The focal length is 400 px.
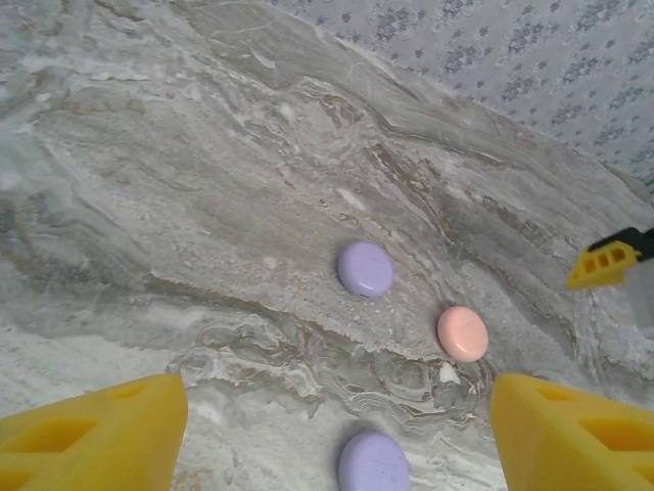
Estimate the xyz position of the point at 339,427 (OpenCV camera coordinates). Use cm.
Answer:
(1.0, 12.5, 27.6)

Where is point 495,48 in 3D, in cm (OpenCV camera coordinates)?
(22.8, -26.4, 53.2)

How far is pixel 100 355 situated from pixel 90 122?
0.173 metres

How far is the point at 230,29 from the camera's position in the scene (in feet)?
1.356

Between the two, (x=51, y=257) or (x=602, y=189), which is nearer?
(x=51, y=257)

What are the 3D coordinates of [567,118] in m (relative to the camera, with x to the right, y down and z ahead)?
(0.394, -0.207, 0.645)

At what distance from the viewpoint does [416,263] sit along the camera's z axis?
382mm

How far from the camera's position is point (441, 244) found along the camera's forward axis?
1.349ft

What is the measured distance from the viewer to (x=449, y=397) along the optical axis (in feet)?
1.082

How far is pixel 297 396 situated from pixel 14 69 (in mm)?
307

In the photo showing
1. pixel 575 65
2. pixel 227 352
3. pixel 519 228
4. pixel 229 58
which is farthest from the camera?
pixel 575 65

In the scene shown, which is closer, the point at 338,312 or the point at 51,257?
the point at 51,257

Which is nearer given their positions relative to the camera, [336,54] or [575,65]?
[336,54]

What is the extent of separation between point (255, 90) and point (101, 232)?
0.207m

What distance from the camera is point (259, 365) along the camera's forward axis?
10.63 inches

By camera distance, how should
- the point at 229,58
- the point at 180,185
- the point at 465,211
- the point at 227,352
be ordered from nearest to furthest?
the point at 227,352, the point at 180,185, the point at 229,58, the point at 465,211

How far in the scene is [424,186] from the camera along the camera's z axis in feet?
1.448

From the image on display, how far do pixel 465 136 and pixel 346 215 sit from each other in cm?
26.0

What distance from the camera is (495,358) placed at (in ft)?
1.224

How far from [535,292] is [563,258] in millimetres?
95

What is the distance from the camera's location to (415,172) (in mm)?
445

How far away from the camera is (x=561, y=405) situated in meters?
0.071

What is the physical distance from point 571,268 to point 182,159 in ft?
1.561
